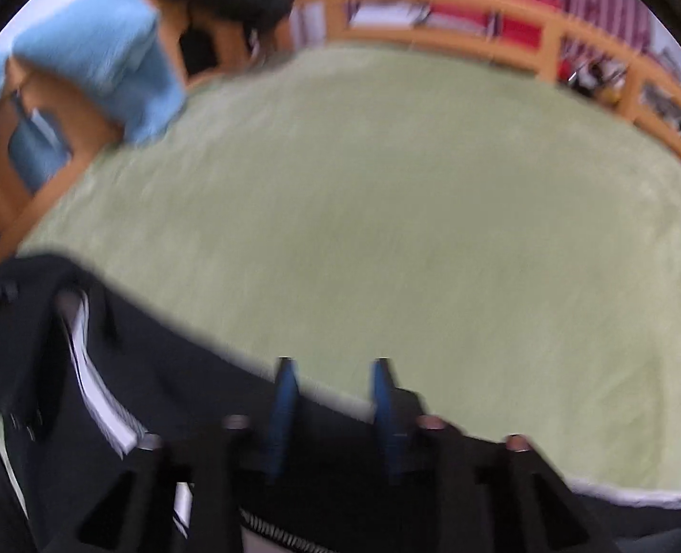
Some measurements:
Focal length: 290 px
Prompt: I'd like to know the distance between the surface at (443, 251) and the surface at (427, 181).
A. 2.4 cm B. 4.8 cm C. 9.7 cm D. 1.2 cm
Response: C.

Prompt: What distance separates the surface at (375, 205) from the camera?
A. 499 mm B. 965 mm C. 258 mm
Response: C.

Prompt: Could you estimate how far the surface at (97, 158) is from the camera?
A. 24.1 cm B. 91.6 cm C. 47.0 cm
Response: C.

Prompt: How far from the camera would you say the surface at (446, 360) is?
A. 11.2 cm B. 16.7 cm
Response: B.

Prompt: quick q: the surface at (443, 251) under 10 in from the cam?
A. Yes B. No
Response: A.

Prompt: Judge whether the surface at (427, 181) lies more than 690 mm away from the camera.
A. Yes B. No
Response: B.

